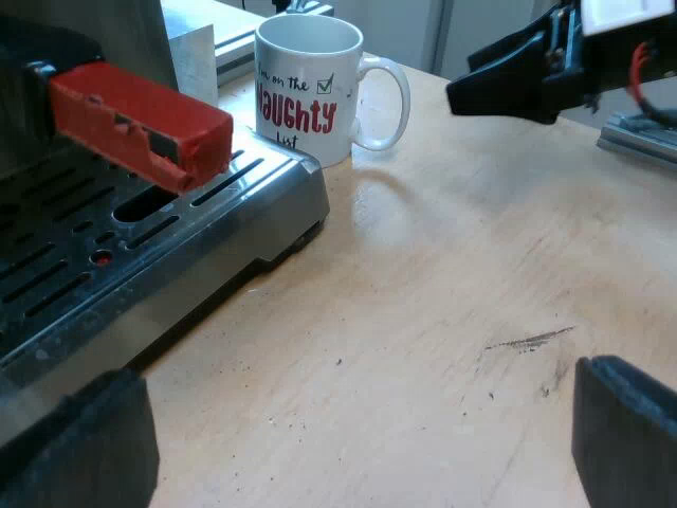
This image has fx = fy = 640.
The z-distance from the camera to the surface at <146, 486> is 11.7 centimeters.
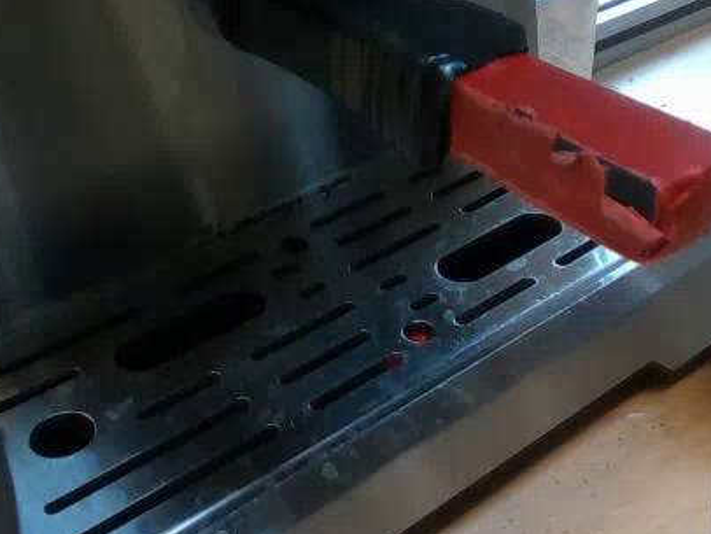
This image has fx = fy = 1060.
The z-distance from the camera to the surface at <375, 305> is 36.3 centimeters.
